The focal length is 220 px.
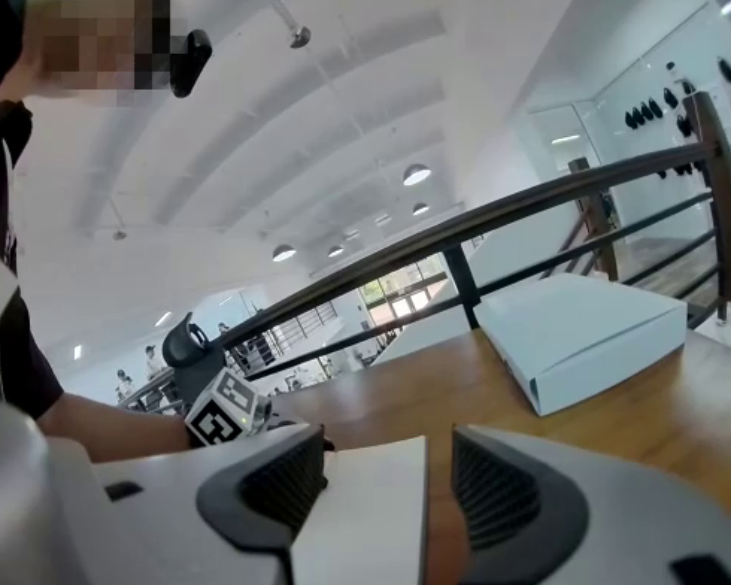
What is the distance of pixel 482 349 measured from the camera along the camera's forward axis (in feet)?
1.329

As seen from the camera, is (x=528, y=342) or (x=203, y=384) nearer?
(x=528, y=342)

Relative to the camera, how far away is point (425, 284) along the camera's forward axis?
7.584m

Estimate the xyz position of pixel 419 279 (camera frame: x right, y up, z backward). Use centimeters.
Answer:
(188.1, 45.8, -765.5)

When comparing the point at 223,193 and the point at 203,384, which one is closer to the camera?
the point at 203,384

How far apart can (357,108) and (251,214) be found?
309.2 cm

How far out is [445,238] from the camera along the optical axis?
0.624 m

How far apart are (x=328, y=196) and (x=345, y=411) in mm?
5502

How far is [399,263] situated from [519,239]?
1750 mm

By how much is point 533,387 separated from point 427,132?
5464 mm

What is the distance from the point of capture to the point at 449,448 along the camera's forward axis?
0.219 metres

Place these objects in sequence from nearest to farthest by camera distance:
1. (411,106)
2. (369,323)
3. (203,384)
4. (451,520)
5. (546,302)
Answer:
(451,520) → (546,302) → (203,384) → (411,106) → (369,323)

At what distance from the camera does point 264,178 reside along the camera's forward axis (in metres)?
3.965

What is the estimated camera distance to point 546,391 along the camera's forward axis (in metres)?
0.178

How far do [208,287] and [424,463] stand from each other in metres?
5.389

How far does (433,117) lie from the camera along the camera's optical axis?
3.808m

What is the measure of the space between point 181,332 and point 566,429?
109.0 cm

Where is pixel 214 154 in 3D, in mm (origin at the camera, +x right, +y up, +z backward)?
(-2335, 2141, -2900)

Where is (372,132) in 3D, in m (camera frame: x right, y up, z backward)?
(0.077, 3.044, -3.843)

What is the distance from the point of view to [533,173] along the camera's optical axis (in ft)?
8.161

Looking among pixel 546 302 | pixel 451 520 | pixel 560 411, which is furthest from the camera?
pixel 546 302

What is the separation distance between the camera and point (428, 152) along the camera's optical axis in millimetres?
4862

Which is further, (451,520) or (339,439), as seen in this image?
(339,439)
